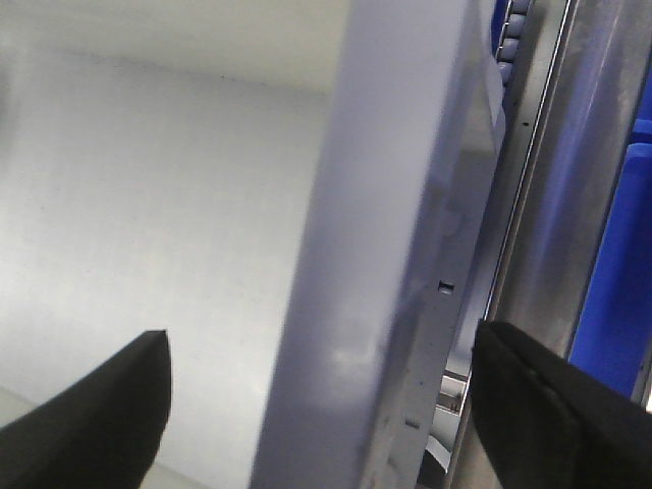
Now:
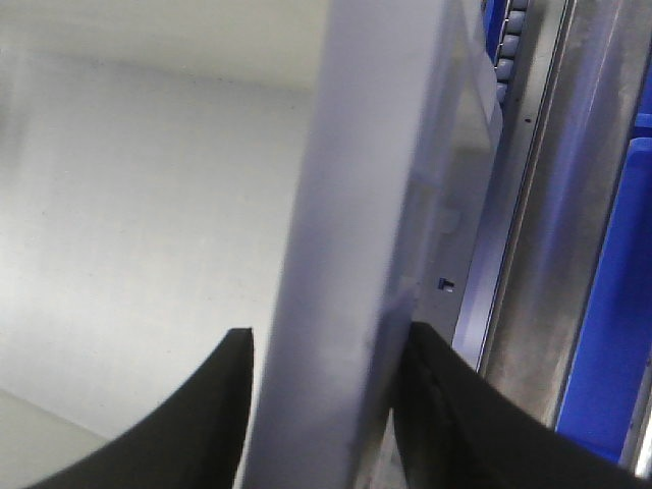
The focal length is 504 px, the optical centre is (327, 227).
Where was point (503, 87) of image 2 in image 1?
[503, 90]
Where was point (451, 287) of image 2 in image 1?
[449, 289]
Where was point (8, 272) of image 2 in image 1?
[7, 268]
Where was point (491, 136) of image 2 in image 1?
[495, 139]
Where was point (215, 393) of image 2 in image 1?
on the gripper
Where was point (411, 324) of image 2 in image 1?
on the gripper
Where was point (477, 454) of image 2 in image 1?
on the gripper
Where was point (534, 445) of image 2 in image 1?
on the gripper
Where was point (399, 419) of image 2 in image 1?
on the gripper
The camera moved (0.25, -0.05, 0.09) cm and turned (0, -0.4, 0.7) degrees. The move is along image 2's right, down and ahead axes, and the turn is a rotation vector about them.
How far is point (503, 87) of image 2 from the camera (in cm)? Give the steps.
Same point in image 1: (503, 90)
Lens distortion: small
Without the rotation = (503, 90) rotated by (0, 0.4, -0.7) degrees = (505, 87)
Disparity in x = 505 - 503 = 2 px, too small to triangulate
Depth ≈ 28.5 cm
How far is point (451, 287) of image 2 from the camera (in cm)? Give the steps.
Same point in image 1: (449, 289)
Lens distortion: small
Without the rotation = (449, 289) rotated by (0, 0.4, -0.7) degrees = (453, 288)
Disparity in x = 453 - 451 = 2 px, too small to triangulate
Depth ≈ 27.7 cm
